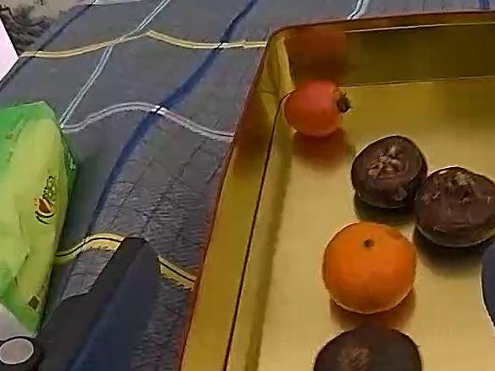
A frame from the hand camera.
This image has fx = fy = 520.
Input: For the orange at 368,271 and the small red tomato at 317,104 to be equally far from the camera by moving only the orange at 368,271, should the orange at 368,271 go away from the camera or toward the camera?
Output: away from the camera
Input: If a level laser beam moves downward across the image from its top, which of the small red tomato at 317,104 or the orange at 368,271 does it cross first?
Output: the small red tomato
